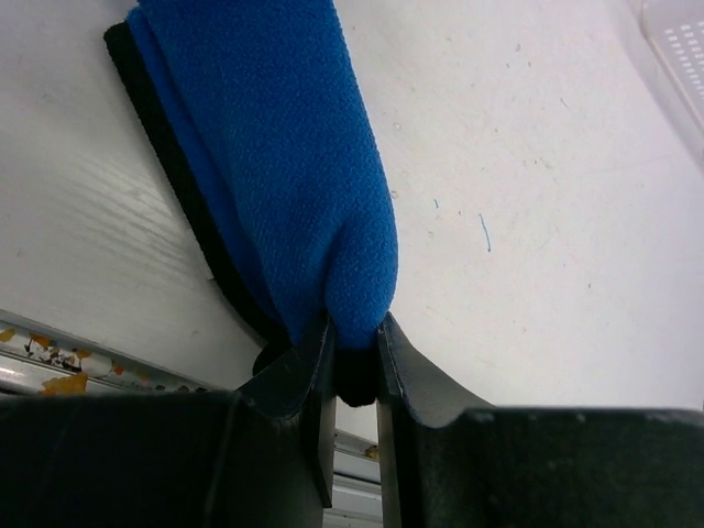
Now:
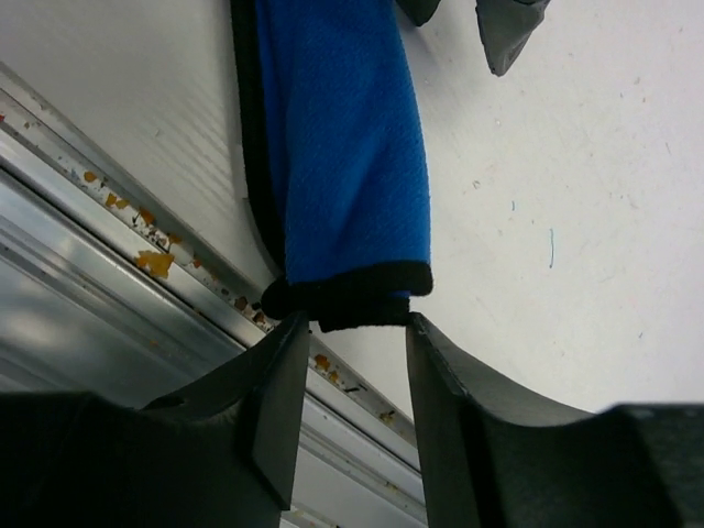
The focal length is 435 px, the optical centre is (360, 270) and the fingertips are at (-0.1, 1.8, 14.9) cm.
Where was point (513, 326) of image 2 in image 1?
[470, 320]
